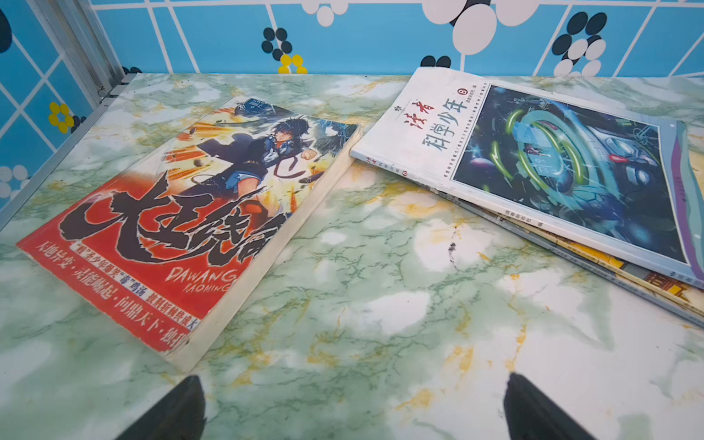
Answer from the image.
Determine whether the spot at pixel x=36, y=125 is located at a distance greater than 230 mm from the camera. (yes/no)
yes
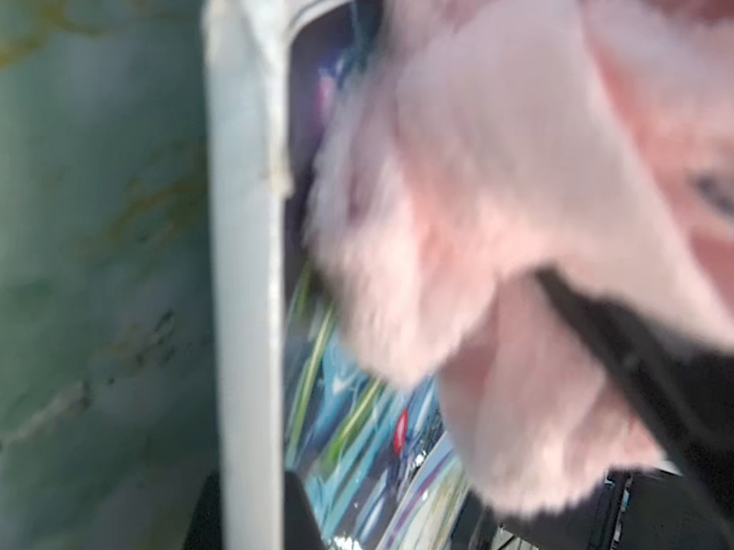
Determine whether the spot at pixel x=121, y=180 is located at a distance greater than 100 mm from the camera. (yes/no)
no
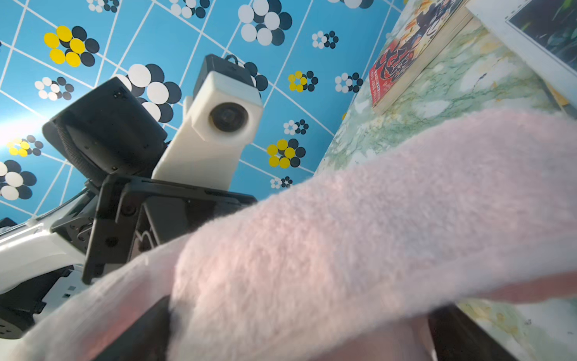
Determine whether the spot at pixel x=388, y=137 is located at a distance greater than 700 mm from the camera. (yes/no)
no
